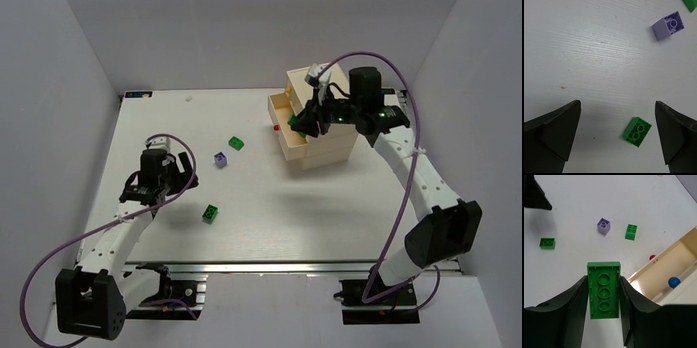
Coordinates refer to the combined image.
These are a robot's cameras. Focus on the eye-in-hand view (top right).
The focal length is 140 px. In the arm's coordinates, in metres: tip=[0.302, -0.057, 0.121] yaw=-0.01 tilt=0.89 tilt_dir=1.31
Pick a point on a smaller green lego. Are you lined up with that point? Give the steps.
Smaller green lego: pixel (636, 131)
Going straight down, the gripper lands at: (602, 95)
Offset right in the image ≈ 0.060 m
Offset up in the image ≈ -0.065 m
Image right, in the arm's axes = (cos(yaw), sin(yaw)) = (cos(-0.01), sin(-0.01)) = (1.000, -0.010)
Image up, in the arm's axes = (-sin(yaw), cos(yaw)) = (0.010, 1.000)
Move = offset right * image right + offset up * image up = 0.060 * (1.000, -0.010) + (-0.065) * (0.010, 1.000) = (0.059, -0.066) m
Target = tip + move = (0.302, -0.057) + (0.059, -0.066) = (0.361, -0.123) m
Length of the move = sqrt(0.059^2 + (-0.066)^2) = 0.089 m
Lined up (within 0.02 m)? 0.089 >= 0.02, so no
